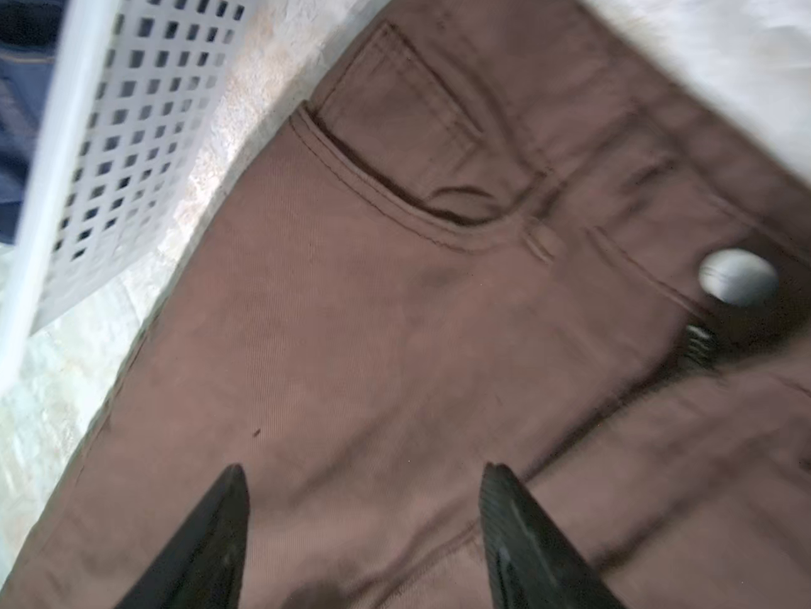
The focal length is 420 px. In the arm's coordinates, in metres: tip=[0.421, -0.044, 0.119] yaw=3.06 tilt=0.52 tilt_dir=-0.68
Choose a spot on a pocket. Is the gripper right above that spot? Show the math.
Pocket: at (395, 168)
Going straight down, the gripper lands at: (458, 326)
Error right in the image: about -0.028 m
Error up in the image: about 0.064 m
Image right, in the arm's axes = (cos(yaw), sin(yaw)) = (cos(3.06), sin(3.06)) = (-0.997, 0.082)
Image up, in the arm's axes = (-sin(yaw), cos(yaw)) = (-0.082, -0.997)
Move = error right * image right + error up * image up = -0.028 * (-0.997, 0.082) + 0.064 * (-0.082, -0.997) = (0.023, -0.066) m
Target = tip + move = (0.421, -0.044) + (0.023, -0.066) = (0.444, -0.110) m
Distance to move = sqrt(0.023^2 + (-0.066)^2) = 0.070 m
Lined up (within 0.02 m)? 0.070 >= 0.02, so no
